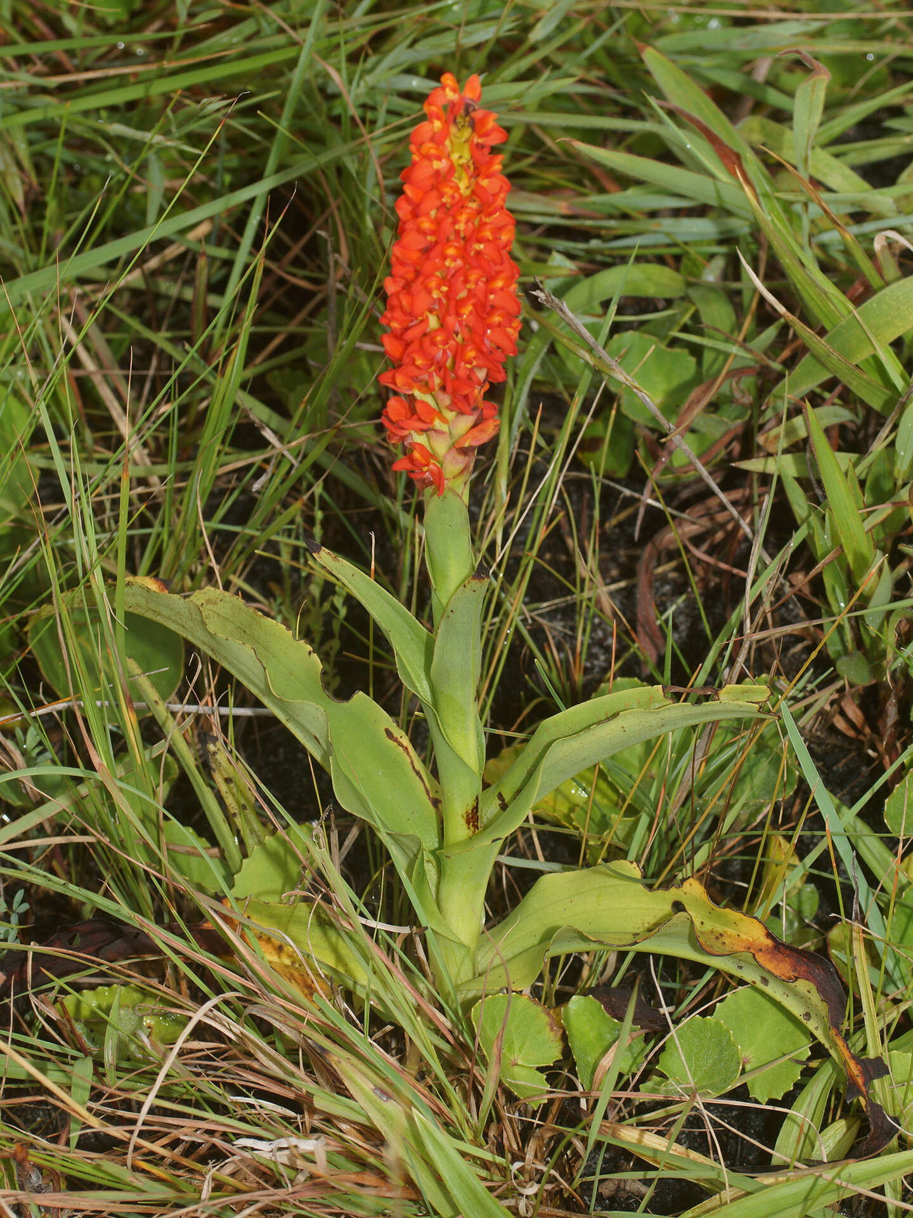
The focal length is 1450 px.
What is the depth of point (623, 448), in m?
0.57
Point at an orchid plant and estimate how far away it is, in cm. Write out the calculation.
Location: (446, 651)
Edges: (431, 95), (533, 979)
Apparent size = √((533 − 431)² + (979 − 95)²) = 890 px
Actual size ≈ 24.8 cm
Depth = focal length × actual size / apparent size = 1450 × 24.8 / 890 = 40.4 cm
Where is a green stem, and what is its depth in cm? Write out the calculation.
Location: (458, 714)
Edges: (451, 491), (465, 962)
Apparent size = √((465 − 451)² + (962 − 491)²) = 471 px
Actual size ≈ 13.1 cm
Depth = focal length × actual size / apparent size = 1450 × 13.1 / 471 = 40.3 cm
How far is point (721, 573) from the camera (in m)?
0.56
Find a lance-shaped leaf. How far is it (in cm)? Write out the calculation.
Location: (673, 936)
Edges: (520, 903), (882, 1064)
Apparent size = √((882 − 520)² + (1064 − 903)²) = 396 px
Actual size ≈ 11.2 cm
Depth = focal length × actual size / apparent size = 1450 × 11.2 / 396 = 41.0 cm
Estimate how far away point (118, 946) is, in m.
0.44
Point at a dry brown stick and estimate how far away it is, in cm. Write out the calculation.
Location: (640, 396)
Edges: (538, 281), (752, 540)
Apparent size = √((752 − 538)² + (540 − 281)²) = 336 px
Actual size ≈ 10.7 cm
Depth = focal length × actual size / apparent size = 1450 × 10.7 / 336 = 46.2 cm
